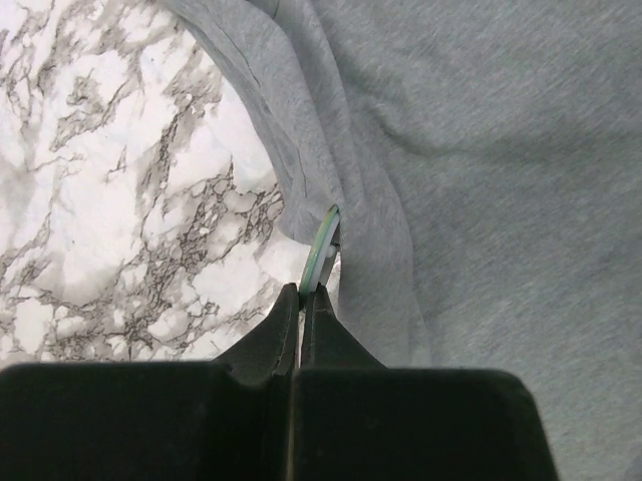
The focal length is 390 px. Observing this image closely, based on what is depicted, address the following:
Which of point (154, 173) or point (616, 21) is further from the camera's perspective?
point (154, 173)

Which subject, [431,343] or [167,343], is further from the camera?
[167,343]

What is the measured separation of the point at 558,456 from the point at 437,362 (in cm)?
9.1

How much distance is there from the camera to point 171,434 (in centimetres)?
3.1

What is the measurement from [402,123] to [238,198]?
122 mm

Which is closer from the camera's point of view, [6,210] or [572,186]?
[572,186]

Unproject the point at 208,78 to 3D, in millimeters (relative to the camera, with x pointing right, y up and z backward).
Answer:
(-80, 115, -270)

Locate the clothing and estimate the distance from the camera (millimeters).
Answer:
(482, 151), 223 millimeters

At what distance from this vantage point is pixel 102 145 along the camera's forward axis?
302 mm

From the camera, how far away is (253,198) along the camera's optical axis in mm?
273

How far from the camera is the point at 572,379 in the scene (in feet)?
0.756

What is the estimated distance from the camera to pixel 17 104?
1.049 feet

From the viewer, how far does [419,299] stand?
0.248 metres

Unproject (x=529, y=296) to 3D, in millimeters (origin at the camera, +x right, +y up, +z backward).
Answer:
(121, -30, -230)

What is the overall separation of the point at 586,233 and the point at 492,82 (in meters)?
0.099

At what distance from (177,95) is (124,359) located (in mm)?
216

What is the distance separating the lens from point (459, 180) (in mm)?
229

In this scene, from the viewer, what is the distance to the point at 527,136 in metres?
0.216
